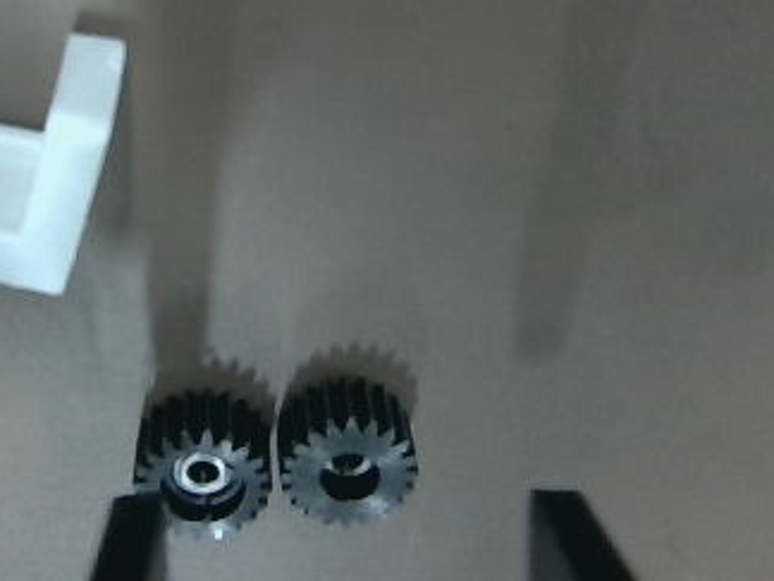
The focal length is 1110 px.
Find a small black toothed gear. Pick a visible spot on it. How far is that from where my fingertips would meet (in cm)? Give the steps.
Where the fingertips would meet: pixel (345, 552), depth ≈ 16.0 cm
Small black toothed gear: pixel (345, 431), depth ≈ 16.9 cm
Forward = object depth − fingertip depth = 16.9 − 16.0 = 0.9 cm
Right of the fingertips ≈ 0.1 cm
Down from the fingertips ≈ -1.5 cm
Total distance = √(forward² + right² + down²) = √(0.9² + 0.1² + (-1.5)²) = 1.8 cm
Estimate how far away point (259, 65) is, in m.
0.15
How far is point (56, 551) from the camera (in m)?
0.19
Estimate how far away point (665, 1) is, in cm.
15.0
